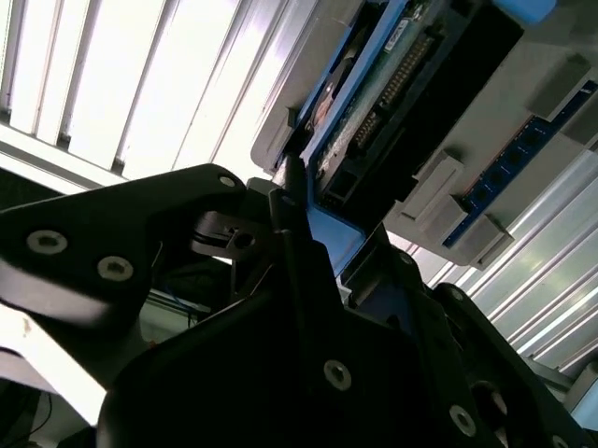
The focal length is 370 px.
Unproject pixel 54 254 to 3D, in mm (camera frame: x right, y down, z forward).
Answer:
(-43, 6, 65)

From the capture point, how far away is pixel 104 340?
0.066 m

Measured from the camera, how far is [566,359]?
1.269 feet

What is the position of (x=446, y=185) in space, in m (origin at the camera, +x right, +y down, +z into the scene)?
(0.106, -0.026, 0.263)

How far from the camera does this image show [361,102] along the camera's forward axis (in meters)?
0.112

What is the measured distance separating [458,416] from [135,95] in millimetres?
257

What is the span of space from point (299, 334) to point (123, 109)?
239mm

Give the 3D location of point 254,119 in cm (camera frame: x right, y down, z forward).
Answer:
(-3.0, -7.0, 25.5)

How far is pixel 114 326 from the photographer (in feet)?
0.215

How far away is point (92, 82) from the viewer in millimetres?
242

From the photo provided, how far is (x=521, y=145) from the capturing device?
243 mm

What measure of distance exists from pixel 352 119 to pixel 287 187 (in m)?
0.030

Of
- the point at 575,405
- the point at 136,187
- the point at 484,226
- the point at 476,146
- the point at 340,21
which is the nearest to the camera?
the point at 136,187

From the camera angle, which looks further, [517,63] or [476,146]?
[476,146]

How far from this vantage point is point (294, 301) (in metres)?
0.076

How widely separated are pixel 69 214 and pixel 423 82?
0.290 ft

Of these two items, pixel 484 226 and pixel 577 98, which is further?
pixel 484 226

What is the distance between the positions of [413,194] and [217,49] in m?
0.167

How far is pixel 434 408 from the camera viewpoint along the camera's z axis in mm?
67

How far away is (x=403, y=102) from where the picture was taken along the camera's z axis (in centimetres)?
9.8

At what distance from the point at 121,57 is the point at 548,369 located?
491 mm

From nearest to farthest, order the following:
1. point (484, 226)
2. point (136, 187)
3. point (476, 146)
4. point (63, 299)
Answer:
1. point (63, 299)
2. point (136, 187)
3. point (476, 146)
4. point (484, 226)

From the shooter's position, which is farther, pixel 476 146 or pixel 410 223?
pixel 410 223
